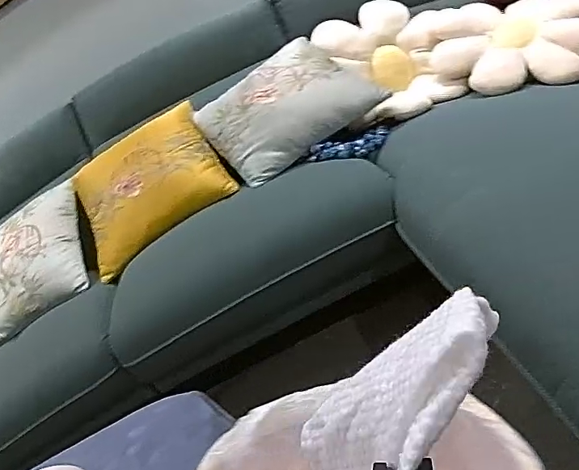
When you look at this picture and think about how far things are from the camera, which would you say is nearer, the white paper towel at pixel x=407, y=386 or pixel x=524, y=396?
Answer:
The white paper towel at pixel x=407, y=386
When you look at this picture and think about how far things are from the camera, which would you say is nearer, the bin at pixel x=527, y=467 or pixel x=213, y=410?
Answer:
The bin at pixel x=527, y=467
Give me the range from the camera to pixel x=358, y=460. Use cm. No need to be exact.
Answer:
13 centimeters
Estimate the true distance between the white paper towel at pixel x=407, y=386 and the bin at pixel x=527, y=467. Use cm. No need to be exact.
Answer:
17 centimeters
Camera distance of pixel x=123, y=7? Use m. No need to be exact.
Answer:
1.57 meters
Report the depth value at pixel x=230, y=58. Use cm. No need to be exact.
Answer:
156 centimeters
